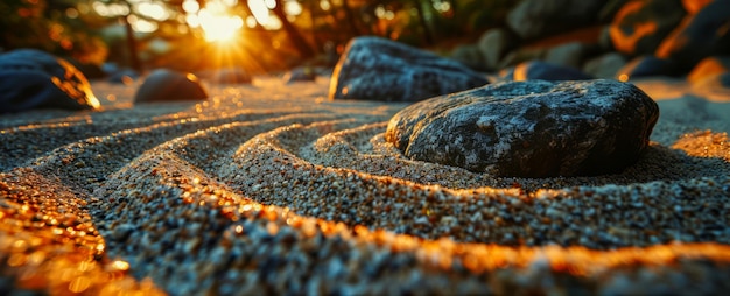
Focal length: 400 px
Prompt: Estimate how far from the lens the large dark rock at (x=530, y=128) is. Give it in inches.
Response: The large dark rock at (x=530, y=128) sits about 15.2 in away.

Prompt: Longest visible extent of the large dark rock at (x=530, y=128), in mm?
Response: Looks like 270 mm.

